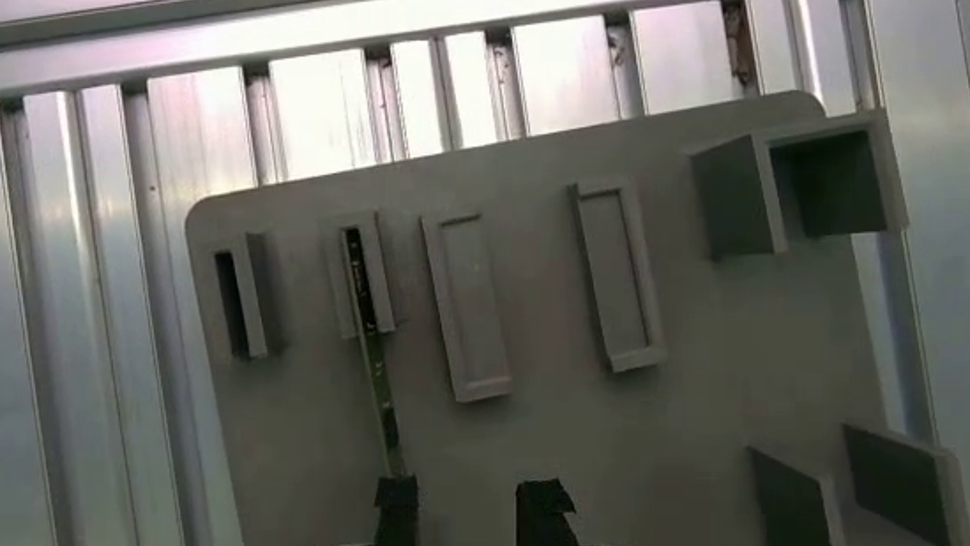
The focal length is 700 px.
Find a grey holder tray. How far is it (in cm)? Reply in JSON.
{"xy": [571, 338], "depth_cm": 21.9}
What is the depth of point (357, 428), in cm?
21.7
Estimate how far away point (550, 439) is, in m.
0.218
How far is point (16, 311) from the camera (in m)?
0.223
